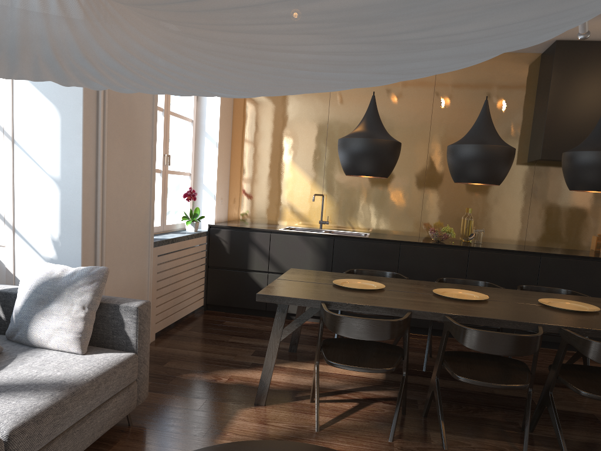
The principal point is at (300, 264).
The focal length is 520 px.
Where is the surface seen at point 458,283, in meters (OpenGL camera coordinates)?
(1.29, -0.16, -4.24)

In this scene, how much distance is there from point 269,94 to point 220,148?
15.4 feet

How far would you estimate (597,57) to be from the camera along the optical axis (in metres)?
4.62

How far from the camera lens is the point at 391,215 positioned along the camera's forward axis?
18.3 feet

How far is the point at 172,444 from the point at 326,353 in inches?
36.9

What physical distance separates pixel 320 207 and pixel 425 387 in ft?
8.64

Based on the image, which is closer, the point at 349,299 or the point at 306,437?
the point at 306,437

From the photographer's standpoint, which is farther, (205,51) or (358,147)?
(358,147)

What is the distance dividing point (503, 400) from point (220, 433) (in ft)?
6.35

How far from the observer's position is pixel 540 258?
471 cm

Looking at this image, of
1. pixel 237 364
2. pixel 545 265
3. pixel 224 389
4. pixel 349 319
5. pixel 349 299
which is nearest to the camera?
pixel 349 319

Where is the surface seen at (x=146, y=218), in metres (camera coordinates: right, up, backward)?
(-1.16, 0.34, -3.90)

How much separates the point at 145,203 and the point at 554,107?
3711mm

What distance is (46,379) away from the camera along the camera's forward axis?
220 cm

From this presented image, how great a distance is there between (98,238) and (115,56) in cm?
273

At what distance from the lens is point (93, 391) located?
229 cm

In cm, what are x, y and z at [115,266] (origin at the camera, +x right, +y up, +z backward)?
(-125, -1, -351)

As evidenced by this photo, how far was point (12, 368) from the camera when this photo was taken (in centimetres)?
226

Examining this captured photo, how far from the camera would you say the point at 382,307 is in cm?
293

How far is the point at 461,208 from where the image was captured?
214 inches

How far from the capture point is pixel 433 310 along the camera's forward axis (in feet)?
9.61

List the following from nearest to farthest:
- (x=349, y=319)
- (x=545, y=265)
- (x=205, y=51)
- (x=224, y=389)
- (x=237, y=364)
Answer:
(x=205, y=51) → (x=349, y=319) → (x=224, y=389) → (x=237, y=364) → (x=545, y=265)

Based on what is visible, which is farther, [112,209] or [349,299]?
[112,209]
